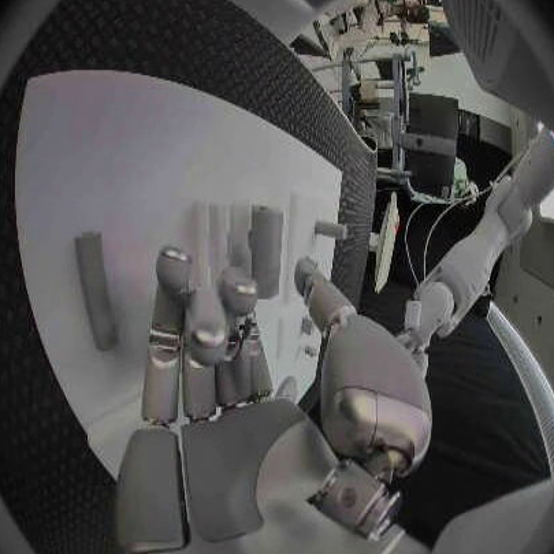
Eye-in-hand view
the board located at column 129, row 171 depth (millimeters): 82
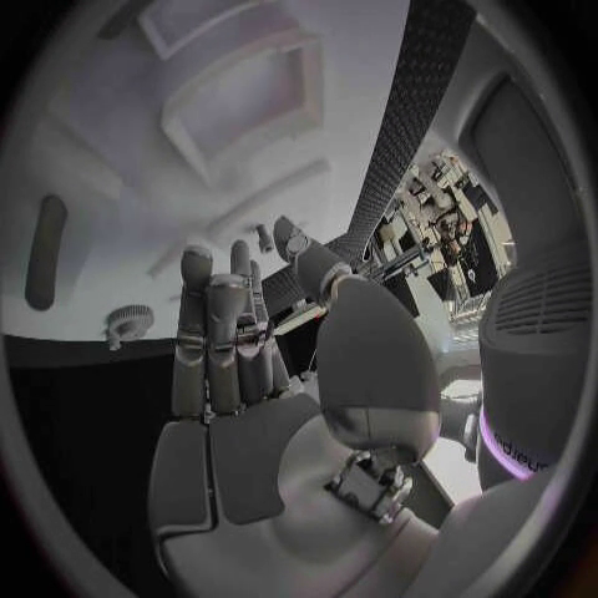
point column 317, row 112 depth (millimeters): 80
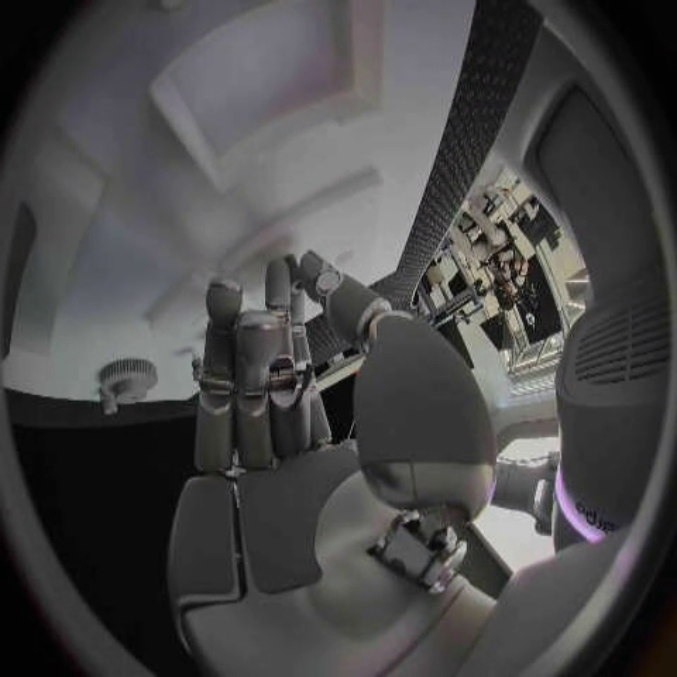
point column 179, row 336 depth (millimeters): 134
